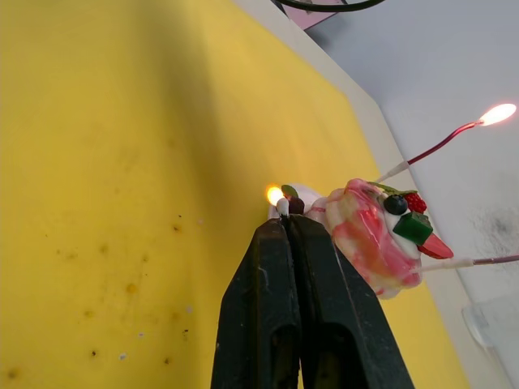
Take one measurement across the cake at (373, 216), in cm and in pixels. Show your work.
Physical size ~ 6.9 cm
Edge pixels: (346, 185), (418, 268)
Size in pixels = sqrt((418 - 346)**2 + (268 - 185)**2) = 110 px
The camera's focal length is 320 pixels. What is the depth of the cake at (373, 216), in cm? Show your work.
Depth = focal length * physical size / size in pixels = 320 * 6.9 / 110 = 20.1 cm
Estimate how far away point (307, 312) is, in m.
0.06
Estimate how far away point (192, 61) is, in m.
0.25
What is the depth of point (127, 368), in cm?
12.3
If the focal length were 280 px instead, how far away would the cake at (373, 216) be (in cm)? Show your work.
Depth = focal length * physical size / size in pixels = 280 * 6.9 / 110 = 17.6 cm
